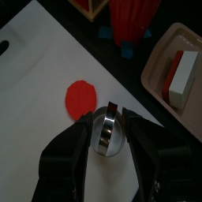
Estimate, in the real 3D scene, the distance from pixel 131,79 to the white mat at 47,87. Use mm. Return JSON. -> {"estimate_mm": 144}
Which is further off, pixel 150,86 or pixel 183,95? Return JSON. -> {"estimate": "pixel 150,86"}
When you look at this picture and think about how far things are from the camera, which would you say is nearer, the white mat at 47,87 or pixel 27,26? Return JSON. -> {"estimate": "white mat at 47,87"}
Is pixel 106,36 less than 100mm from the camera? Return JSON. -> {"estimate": false}
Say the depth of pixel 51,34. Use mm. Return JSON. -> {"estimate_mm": 242}
